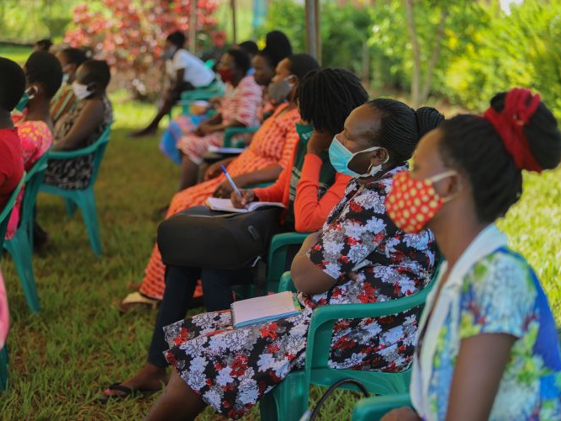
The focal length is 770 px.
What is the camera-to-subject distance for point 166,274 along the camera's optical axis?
3.36 m

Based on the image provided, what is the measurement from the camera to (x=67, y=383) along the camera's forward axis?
10.9 ft

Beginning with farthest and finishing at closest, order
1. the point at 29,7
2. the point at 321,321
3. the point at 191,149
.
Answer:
the point at 29,7 → the point at 191,149 → the point at 321,321

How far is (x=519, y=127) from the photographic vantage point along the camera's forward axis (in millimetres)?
1562

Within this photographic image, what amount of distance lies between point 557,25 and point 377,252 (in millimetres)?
5918

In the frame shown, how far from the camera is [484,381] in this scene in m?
1.50

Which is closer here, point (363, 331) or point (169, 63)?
point (363, 331)

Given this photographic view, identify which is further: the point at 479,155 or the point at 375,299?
the point at 375,299

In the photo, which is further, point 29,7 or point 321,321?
point 29,7

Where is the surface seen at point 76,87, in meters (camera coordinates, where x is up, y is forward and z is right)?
(0.86, 5.40, -1.42)

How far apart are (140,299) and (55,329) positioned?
0.50 metres

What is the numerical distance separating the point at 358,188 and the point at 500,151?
997mm

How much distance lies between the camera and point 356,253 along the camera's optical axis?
2331mm

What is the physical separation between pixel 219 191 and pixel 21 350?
1249 mm

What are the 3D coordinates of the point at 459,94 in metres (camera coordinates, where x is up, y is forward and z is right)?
(1.64, 10.97, 2.54)

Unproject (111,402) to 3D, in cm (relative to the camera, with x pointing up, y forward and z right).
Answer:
(-78, 316, -69)

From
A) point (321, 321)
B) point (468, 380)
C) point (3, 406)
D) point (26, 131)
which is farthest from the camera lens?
point (26, 131)

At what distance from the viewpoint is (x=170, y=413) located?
95.2 inches

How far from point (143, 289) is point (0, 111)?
4.17 feet

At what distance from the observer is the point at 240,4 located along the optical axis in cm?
2173

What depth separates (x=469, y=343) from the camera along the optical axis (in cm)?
151

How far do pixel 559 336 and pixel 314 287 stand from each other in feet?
2.60

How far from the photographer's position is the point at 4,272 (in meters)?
4.71
